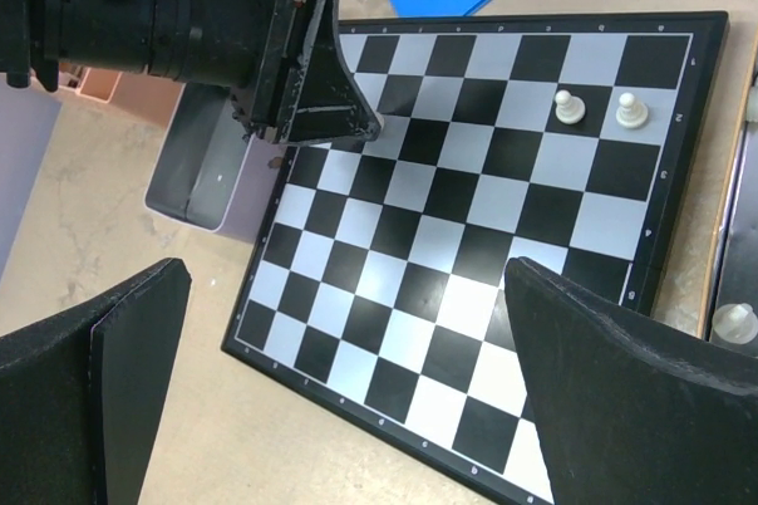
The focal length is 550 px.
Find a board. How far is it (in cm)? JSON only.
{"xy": [486, 184], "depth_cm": 33.5}
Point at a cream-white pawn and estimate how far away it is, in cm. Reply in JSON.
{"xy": [571, 108], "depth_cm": 30.7}
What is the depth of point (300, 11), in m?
0.287
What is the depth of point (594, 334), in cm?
9.5
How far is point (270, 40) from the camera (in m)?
0.283
